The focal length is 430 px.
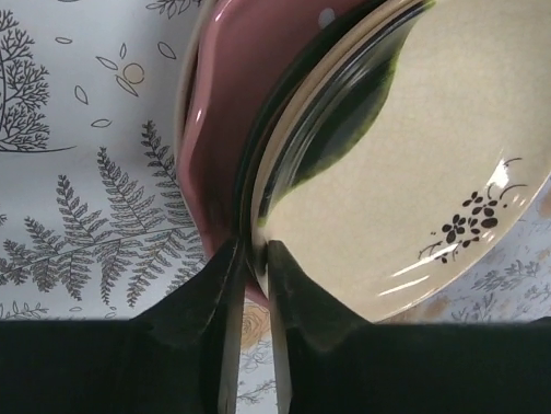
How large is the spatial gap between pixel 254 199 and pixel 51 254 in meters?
0.091

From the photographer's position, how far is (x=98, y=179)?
0.162 metres

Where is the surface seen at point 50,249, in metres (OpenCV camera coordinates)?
(-0.090, 0.017, 0.167)

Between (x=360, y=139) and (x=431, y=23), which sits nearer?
(x=431, y=23)

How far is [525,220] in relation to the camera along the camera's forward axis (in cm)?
35.8

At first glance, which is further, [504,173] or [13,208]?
[504,173]

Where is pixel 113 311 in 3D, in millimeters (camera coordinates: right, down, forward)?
(-76, 49, 199)

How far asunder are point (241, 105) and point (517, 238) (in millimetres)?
311

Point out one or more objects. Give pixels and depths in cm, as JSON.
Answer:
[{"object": "pink plate", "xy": [279, 29], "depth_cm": 14.8}]

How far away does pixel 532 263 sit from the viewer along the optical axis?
41.3 centimetres

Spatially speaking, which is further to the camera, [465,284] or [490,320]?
[490,320]

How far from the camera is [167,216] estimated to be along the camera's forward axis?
0.610 ft

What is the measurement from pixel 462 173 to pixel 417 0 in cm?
9.7

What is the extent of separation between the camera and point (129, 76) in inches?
5.81

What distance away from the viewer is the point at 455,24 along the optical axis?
0.134 metres

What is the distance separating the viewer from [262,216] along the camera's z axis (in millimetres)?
136

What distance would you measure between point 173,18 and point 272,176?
0.068m

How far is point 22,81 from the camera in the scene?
0.132m
